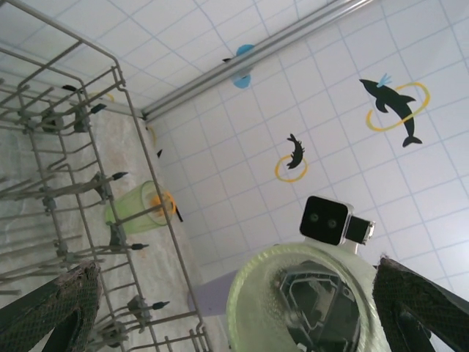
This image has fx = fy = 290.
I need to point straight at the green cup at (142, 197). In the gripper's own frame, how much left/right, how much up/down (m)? left 0.151; down 0.171
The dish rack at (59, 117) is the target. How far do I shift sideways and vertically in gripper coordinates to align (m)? left 0.263; down 0.044
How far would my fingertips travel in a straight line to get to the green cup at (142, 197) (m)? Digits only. 0.400
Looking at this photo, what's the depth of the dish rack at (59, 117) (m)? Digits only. 0.426
